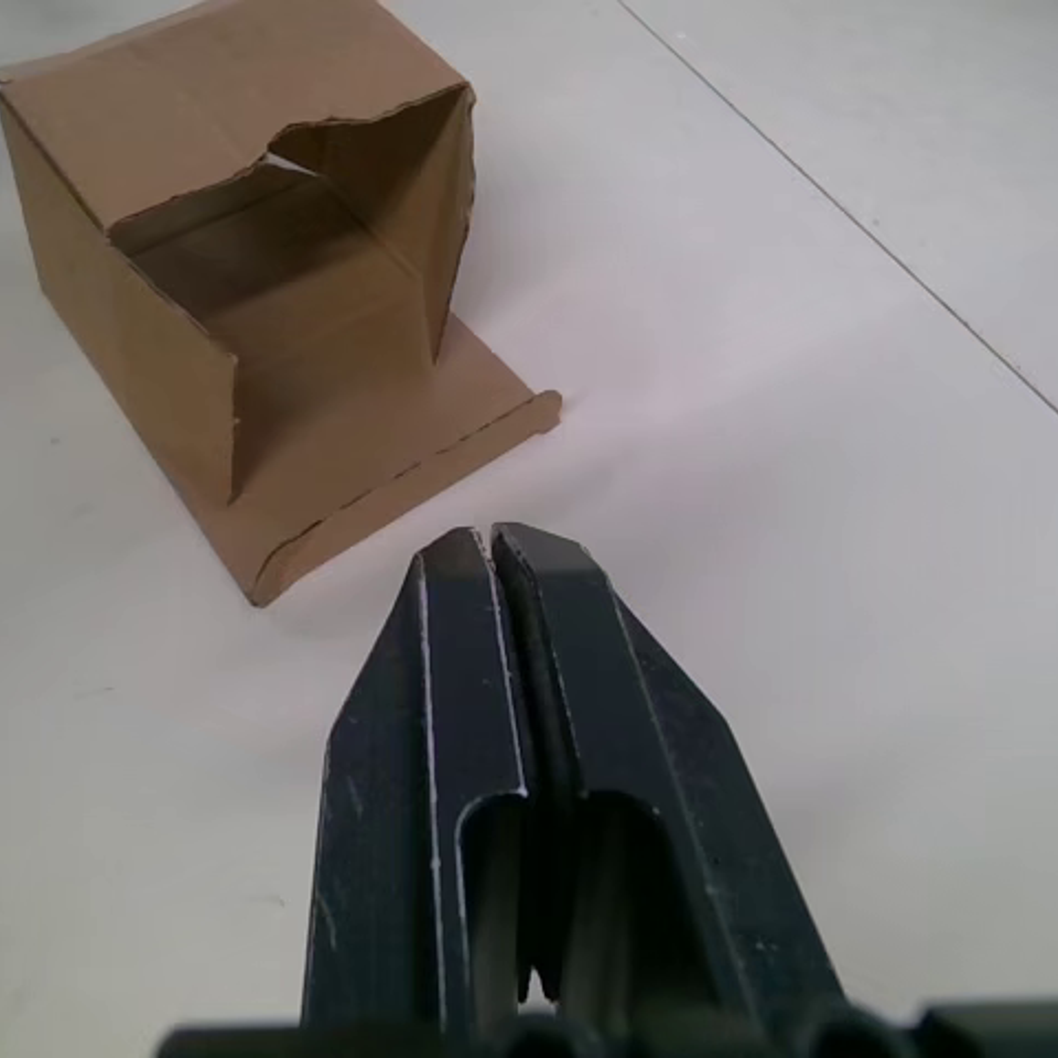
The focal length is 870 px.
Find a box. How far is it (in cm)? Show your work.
Pixel: (272, 402)
Edges: (84, 350), (465, 231)
Span in pixels = sqrt((465 - 84)^2 + (350 - 231)^2) = 399 px
Real span: about 10.9 cm
Depth = focal length * real span / span in pixels = 870 * 10.9 / 399 = 23.8 cm
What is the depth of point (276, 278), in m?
0.267
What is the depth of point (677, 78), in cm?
32.9
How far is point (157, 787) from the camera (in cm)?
18.9
